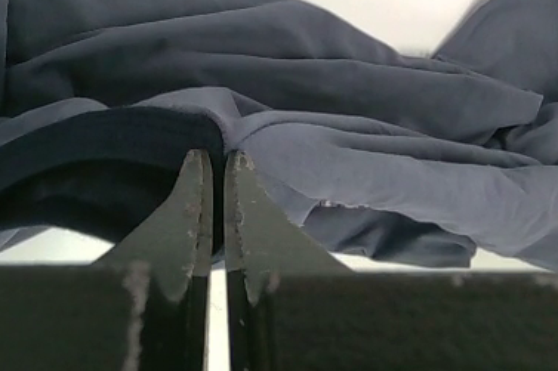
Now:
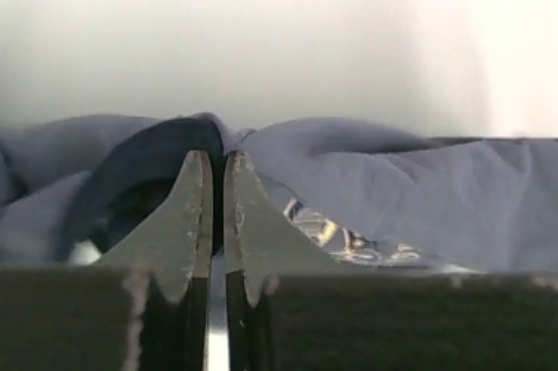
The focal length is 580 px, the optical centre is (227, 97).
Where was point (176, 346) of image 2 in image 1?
on the gripper
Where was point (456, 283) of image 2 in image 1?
on the gripper
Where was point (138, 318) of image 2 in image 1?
on the gripper
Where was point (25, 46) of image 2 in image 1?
out of view
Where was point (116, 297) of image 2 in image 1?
on the gripper
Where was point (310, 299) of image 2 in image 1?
on the gripper
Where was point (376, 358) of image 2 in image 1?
on the gripper
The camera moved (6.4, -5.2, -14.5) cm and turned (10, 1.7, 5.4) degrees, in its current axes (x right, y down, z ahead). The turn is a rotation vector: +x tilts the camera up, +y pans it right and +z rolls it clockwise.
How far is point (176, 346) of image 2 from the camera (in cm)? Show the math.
Same point in image 1: it moves with the camera, so can't triangulate
Estimated depth ≈ 5.0 cm
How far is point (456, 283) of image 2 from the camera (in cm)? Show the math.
Same point in image 1: it moves with the camera, so can't triangulate
Estimated depth ≈ 3.4 cm
